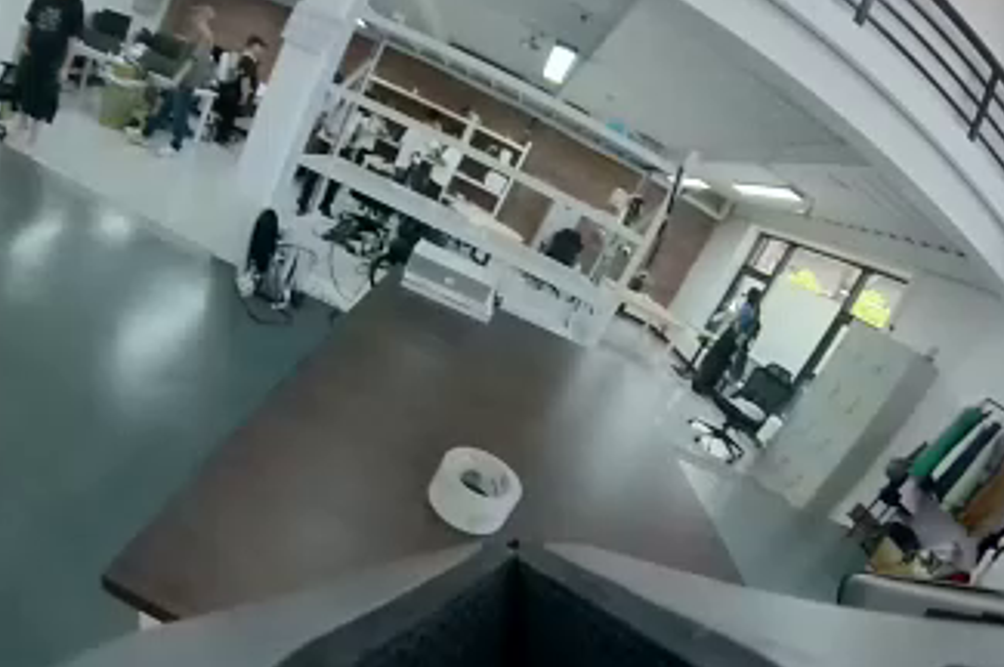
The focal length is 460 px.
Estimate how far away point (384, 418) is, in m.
0.69
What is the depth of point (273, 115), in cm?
233.0
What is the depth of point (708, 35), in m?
2.42
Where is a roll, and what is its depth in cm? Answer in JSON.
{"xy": [471, 504], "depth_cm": 54.4}
